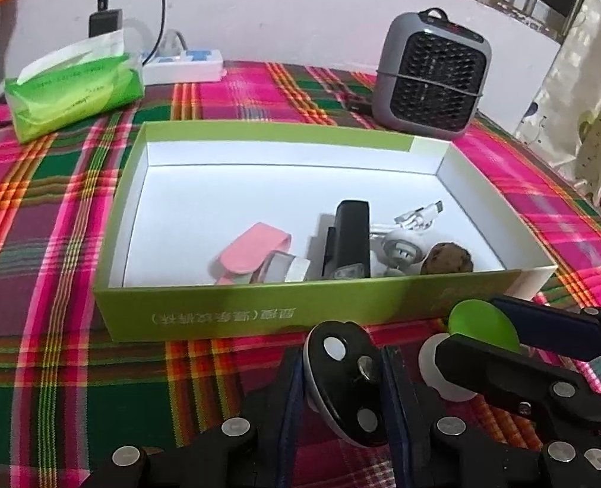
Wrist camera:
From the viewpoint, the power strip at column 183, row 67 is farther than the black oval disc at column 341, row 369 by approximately 27.1 cm.
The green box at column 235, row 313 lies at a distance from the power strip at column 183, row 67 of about 35.7 cm.
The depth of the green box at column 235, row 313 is 14.2 cm.
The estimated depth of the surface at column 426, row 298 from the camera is 16.5 cm.
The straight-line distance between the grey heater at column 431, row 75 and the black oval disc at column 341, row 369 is 32.5 cm.
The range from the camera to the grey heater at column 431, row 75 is 32.7 cm.
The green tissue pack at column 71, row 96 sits 27.1 cm from the camera.
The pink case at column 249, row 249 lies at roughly 16.3 cm from the camera.
